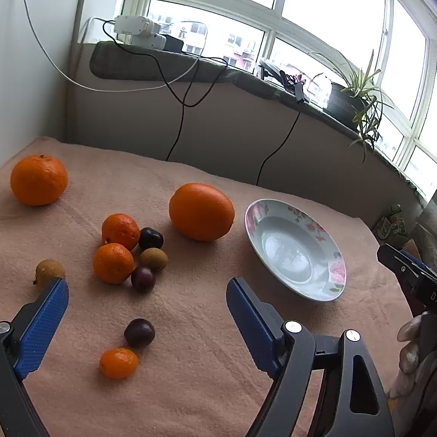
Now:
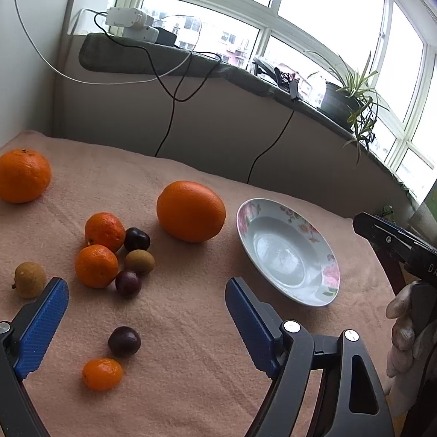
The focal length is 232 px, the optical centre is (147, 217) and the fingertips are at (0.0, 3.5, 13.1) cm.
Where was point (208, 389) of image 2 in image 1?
[218, 379]
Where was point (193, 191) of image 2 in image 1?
[202, 193]
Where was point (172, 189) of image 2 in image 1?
[183, 191]
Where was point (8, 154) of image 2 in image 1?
[26, 159]
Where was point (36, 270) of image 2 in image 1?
[57, 267]
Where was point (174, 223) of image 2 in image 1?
[185, 223]
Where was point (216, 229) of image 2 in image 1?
[226, 229]
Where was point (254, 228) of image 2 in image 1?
[262, 227]
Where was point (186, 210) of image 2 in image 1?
[197, 211]
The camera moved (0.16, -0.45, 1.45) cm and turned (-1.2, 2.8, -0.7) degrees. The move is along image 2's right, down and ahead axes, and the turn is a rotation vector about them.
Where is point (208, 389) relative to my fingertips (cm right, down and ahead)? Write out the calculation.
Same point in image 1: (218, 379)
Lens distortion: too large to triangulate
Depth ≈ 13.8 cm
Right of the camera ≈ 4.7 cm
Down from the camera ≈ 13.4 cm
From the fingertips = (right, down, depth) − fingertips = (4.7, 13.4, 13.8) − (0.0, 3.5, 13.1) = (4.7, 9.9, 0.7) cm
If I closed now, would that point be between the fingertips? no
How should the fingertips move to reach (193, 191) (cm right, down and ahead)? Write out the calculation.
Same point in image 1: (202, 193)
Lens distortion: small
Corrected for the turn = (202, 193) rotated by (1.2, -2.8, 0.7) degrees = (191, 189)
Shift in x = 191 − 193 = -2 px, too small to triangulate
Depth ≈ 23.2 cm
Right of the camera = (x − centre x) × depth ÷ focal length = (193 − 147) × 23.2 ÷ 232 = 4.6 cm
Down from the camera = (y − centre y) × depth ÷ focal length = (191 − 217) × 23.2 ÷ 232 = -2.6 cm
From the fingertips = (right, down, depth) − fingertips = (4.6, -2.6, 23.2) − (0.0, 3.5, 13.1) = (4.6, -6.1, 10.1) cm
If I closed now, would that point be between the fingertips? no
